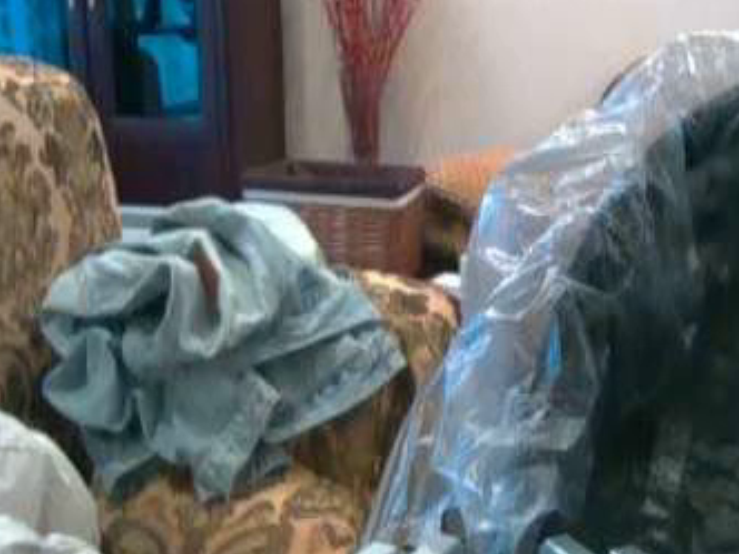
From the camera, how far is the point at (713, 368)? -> Roughly 0.265 m from the viewpoint.
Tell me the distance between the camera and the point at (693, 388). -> Around 0.266 m.
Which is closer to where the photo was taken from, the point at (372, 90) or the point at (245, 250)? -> The point at (245, 250) is closer.
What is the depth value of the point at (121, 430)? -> About 1.065 m.
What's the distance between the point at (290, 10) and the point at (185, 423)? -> 1.816 m
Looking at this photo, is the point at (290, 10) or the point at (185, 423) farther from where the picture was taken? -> The point at (290, 10) is the more distant one.
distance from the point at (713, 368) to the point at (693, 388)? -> Somewhere around 0.010 m.
